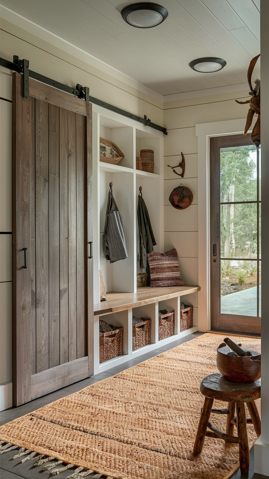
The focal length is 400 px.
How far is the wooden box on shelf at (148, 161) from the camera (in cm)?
489.1
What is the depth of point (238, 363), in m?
1.910
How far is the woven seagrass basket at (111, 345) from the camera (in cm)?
358.2
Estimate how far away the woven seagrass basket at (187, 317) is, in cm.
475.4
